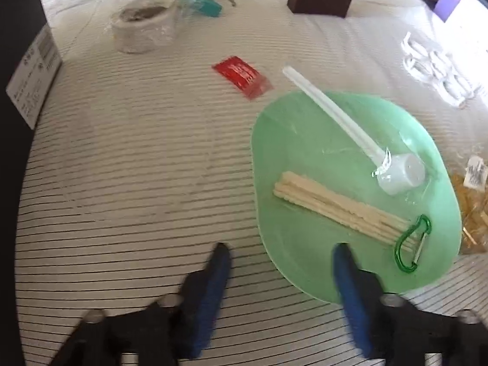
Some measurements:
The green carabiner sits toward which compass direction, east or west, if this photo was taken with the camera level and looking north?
East.
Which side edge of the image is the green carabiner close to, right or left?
Right.
